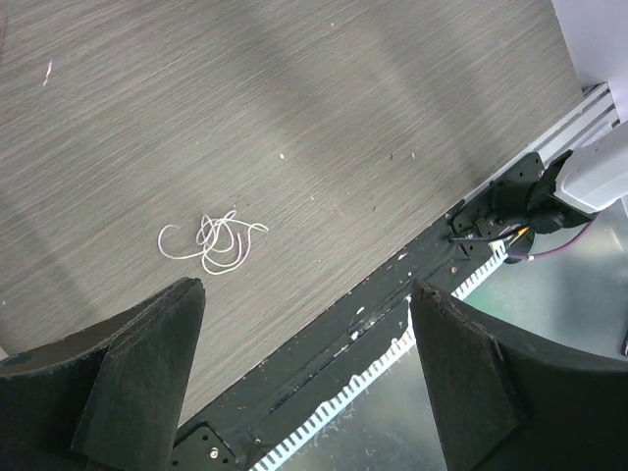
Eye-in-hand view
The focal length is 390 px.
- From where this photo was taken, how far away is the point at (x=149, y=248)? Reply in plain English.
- The scene depth at the point at (x=149, y=248) is 406 mm.
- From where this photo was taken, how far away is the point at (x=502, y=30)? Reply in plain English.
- The scene depth at the point at (x=502, y=30) is 567 mm.
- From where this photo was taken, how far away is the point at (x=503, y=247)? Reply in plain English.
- The scene depth at the point at (x=503, y=247) is 601 mm.
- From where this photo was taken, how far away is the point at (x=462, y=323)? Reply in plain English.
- The scene depth at the point at (x=462, y=323) is 97 mm.
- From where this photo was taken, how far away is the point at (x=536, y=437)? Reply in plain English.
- The scene depth at the point at (x=536, y=437) is 68 mm.
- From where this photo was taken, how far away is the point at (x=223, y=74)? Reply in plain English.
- The scene depth at the point at (x=223, y=74) is 420 mm.
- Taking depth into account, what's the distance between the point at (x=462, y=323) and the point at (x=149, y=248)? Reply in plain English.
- The real-world distance between the point at (x=462, y=323) and the point at (x=149, y=248) is approximately 375 mm.
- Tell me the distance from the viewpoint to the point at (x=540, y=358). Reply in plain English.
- The depth of the point at (x=540, y=358) is 71 mm.
